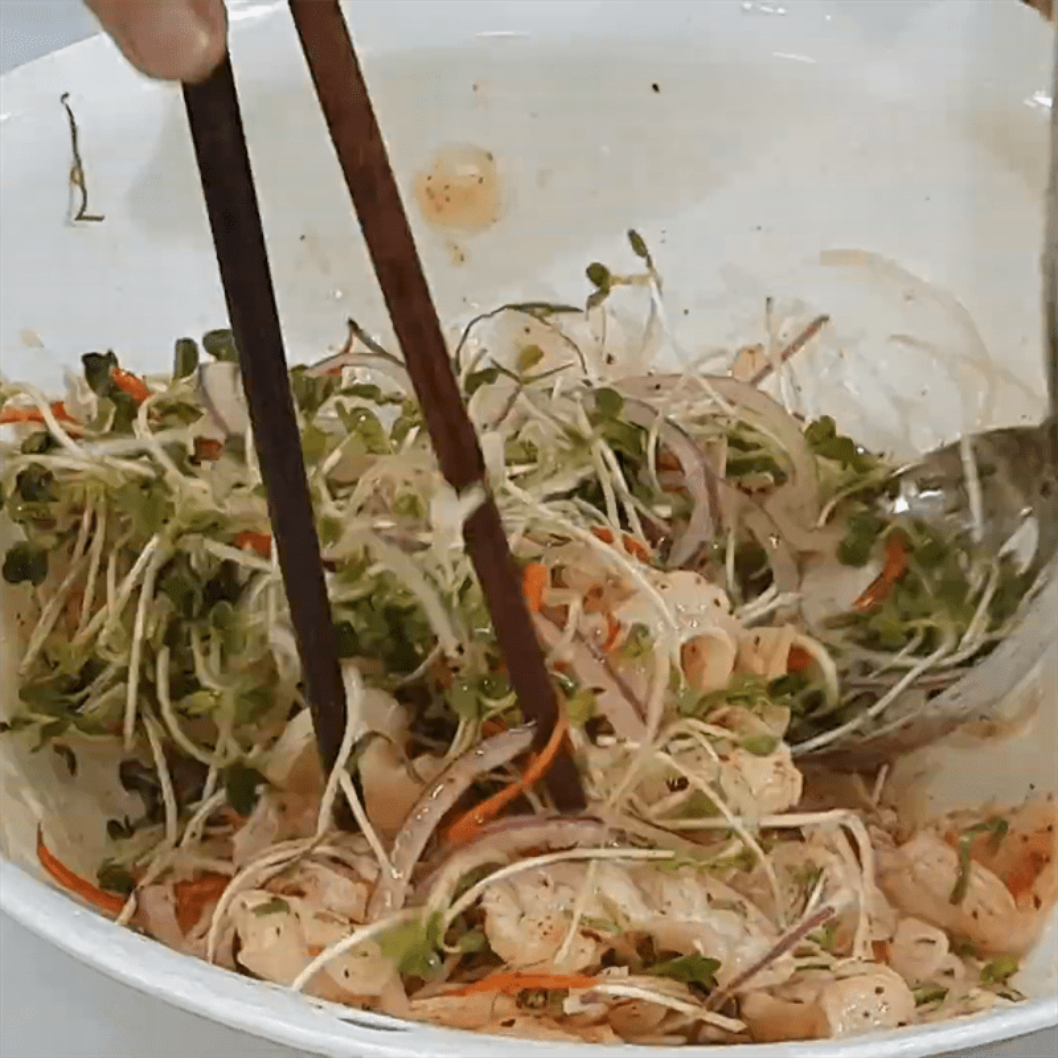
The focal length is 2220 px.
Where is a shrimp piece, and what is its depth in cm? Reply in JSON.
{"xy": [934, 890], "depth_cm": 43.0}
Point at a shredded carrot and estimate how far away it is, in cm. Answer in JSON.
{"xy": [525, 983], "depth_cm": 38.7}
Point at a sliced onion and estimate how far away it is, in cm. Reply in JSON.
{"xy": [437, 811], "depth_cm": 40.4}
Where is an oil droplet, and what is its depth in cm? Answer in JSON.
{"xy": [460, 189], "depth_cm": 51.5}
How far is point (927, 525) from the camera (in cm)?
47.6
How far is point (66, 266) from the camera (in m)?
0.475
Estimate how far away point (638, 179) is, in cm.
51.5
